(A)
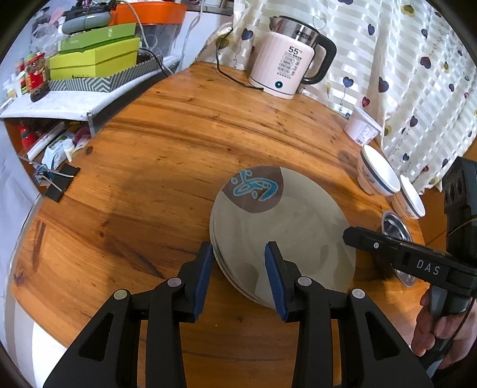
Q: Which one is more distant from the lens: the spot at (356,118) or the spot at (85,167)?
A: the spot at (356,118)
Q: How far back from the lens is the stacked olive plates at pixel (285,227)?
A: 6.1in
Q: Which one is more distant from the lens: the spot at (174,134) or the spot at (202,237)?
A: the spot at (174,134)
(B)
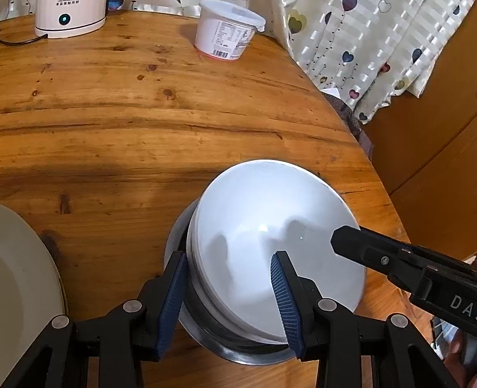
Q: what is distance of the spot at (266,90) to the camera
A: 15.1in
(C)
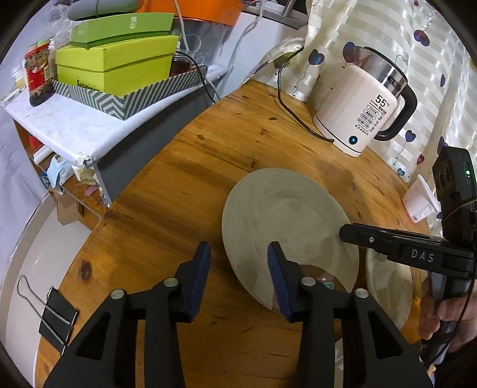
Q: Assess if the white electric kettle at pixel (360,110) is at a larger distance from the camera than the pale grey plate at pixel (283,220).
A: yes
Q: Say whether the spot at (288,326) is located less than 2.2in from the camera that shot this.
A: no
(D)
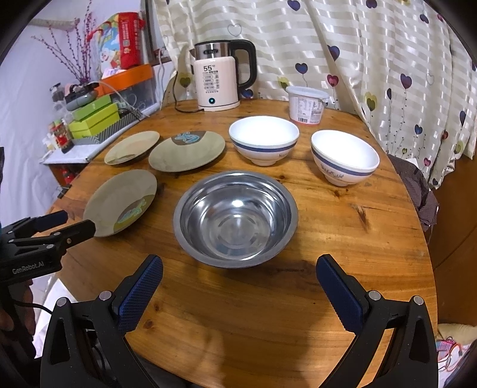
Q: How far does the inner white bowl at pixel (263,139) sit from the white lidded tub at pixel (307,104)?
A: 7.8in
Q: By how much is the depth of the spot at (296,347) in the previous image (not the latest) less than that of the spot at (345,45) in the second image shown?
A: 24.3in
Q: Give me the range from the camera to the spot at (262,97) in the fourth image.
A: 24.3in
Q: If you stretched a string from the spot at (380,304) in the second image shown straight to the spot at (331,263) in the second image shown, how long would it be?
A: 6.0in
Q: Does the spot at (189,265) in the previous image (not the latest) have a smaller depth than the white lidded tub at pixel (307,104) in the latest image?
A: yes
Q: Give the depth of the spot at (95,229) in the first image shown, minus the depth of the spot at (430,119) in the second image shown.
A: -23.3in
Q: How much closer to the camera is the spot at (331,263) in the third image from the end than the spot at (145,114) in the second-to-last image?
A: 2.5in
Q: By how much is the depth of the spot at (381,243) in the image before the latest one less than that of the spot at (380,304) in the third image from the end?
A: 4.4in
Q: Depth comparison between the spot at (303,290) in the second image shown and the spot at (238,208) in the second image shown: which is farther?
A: the spot at (238,208) in the second image shown
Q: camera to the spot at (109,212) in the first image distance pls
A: 5.7in
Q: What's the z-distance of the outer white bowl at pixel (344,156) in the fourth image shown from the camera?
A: 10.5in
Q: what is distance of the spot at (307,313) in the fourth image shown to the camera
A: 5.7in
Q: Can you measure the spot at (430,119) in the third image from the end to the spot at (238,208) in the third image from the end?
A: 38.7in
